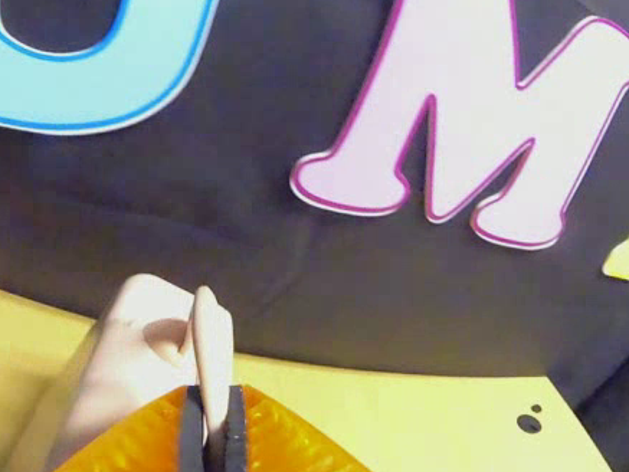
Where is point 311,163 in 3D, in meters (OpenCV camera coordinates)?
(-0.002, -0.074, 0.413)

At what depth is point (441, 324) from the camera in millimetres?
614

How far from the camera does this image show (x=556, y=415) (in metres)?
0.724

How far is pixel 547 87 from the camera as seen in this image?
0.412 meters

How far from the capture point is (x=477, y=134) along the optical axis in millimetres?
427

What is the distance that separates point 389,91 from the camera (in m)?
0.385

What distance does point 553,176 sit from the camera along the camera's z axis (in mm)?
479

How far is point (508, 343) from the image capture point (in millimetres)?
670

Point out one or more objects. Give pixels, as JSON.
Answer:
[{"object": "lid handle", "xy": [209, 341]}]

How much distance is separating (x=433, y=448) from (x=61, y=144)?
658mm

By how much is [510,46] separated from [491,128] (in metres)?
0.093

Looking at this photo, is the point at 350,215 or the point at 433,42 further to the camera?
the point at 350,215

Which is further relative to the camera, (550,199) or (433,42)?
(550,199)

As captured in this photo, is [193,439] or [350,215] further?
[350,215]

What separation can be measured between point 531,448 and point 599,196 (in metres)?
0.460

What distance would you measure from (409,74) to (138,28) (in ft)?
0.773

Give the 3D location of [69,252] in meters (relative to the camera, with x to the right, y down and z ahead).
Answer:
(-0.278, 0.028, 0.476)

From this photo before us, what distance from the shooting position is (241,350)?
2.087 ft
